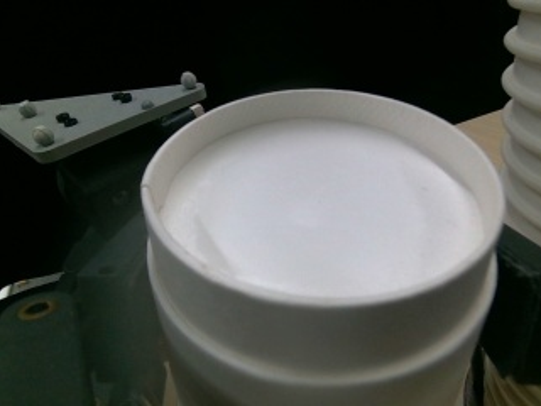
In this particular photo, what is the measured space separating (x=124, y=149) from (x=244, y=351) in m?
0.12

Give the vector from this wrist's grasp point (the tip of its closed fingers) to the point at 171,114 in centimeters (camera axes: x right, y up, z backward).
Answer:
(-5.2, 4.4, -4.5)

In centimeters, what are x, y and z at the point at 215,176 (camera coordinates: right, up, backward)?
(-1.2, 0.6, -8.3)

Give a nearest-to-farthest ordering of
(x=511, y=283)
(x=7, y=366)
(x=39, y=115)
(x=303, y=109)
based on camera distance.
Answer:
1. (x=7, y=366)
2. (x=511, y=283)
3. (x=303, y=109)
4. (x=39, y=115)

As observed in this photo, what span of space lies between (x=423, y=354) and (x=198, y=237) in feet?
0.14

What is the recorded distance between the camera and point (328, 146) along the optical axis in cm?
8.9

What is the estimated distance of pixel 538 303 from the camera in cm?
7.1

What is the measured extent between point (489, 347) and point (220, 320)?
0.07 m

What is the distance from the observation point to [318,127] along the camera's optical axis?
0.309ft

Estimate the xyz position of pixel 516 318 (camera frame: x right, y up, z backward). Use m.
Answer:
(0.052, -0.024, -0.076)

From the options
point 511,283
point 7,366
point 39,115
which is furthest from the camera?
point 39,115

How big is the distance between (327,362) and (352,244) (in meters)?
0.02

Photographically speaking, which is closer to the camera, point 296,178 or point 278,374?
point 278,374

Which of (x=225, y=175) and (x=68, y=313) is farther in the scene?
(x=225, y=175)

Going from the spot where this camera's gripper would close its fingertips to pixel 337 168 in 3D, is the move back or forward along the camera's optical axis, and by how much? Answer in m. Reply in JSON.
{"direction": "back", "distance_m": 0.029}

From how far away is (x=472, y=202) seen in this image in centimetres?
7.4

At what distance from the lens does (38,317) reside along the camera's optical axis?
62 millimetres

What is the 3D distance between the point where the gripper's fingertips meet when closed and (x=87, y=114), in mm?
100

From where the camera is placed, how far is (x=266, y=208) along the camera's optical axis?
7.6 cm

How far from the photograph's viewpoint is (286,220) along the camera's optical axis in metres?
0.07

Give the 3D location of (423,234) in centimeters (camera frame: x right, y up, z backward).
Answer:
(2.9, -0.6, -6.9)

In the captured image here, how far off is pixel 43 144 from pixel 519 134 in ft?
0.53

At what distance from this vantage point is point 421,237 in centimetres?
6.9

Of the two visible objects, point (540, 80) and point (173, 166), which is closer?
point (173, 166)

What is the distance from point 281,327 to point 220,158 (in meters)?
0.05

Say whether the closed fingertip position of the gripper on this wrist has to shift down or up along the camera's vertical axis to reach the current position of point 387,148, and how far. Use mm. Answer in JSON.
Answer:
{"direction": "up", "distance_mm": 20}

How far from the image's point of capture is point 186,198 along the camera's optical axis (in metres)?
0.08
